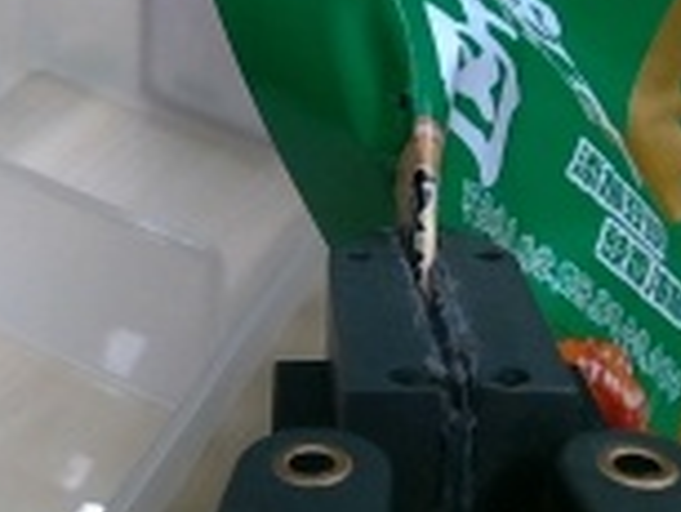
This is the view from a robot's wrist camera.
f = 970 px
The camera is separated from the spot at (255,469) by 7 cm.
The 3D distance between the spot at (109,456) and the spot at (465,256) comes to 15 cm.
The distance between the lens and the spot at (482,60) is 13 cm.
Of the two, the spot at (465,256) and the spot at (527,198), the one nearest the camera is the spot at (465,256).
